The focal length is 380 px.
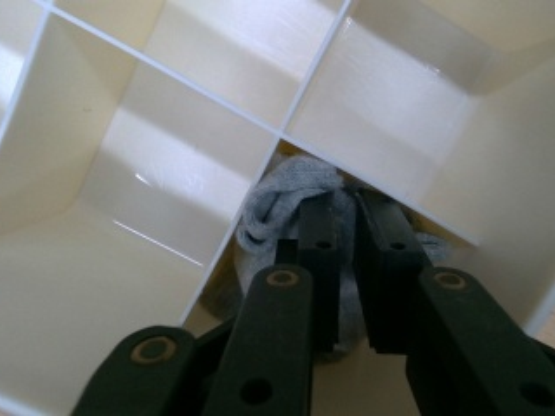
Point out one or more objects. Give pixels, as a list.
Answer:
- bunched grey cloth (281, 203)

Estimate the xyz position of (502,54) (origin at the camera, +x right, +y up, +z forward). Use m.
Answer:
(0.080, 0.055, 0.126)

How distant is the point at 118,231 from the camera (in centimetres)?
14.4

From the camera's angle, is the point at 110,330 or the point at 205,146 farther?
the point at 205,146

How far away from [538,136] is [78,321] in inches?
4.95

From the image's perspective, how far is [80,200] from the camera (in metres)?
0.15

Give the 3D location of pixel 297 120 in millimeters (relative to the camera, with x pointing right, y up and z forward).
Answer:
(7, 32, 136)

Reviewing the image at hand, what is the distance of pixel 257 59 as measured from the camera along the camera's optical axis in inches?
5.24

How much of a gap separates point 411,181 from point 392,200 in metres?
0.05

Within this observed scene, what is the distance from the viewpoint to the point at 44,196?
4.91 inches

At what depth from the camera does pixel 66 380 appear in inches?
3.25

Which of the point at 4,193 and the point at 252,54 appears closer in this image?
the point at 4,193

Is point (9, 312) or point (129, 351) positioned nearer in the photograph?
point (129, 351)

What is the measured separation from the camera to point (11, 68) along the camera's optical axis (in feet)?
0.46

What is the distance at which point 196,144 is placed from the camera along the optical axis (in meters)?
0.14

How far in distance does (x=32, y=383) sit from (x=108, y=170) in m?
0.08

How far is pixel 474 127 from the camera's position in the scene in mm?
126

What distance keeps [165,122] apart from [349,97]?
0.218ft
